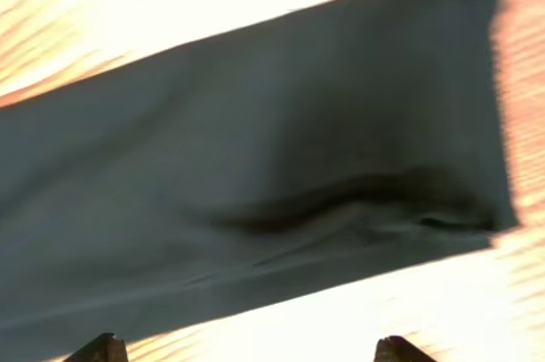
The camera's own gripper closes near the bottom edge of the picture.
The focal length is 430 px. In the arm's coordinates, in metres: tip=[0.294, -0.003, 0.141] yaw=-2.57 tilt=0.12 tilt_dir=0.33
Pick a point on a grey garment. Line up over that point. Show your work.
Grey garment: at (269, 167)
Where the gripper would land: (282, 158)
Gap right in the image ≈ -0.007 m
Gap up in the image ≈ -0.006 m
Image right, in the arm's axes = (cos(yaw), sin(yaw)) = (cos(-2.57), sin(-2.57)) = (-0.841, -0.541)
Image up, in the arm's axes = (-sin(yaw), cos(yaw)) = (0.541, -0.841)
Move = gap right * image right + gap up * image up = -0.007 * (-0.841, -0.541) + (-0.006) * (0.541, -0.841) = (0.003, 0.009) m
New position = tip + move = (0.294, -0.003) + (0.003, 0.009) = (0.297, 0.006) m
Length of the move = sqrt(0.003^2 + 0.009^2) = 0.009 m
Lined up before the move (within 0.02 m)? 0.009 < 0.02, so yes
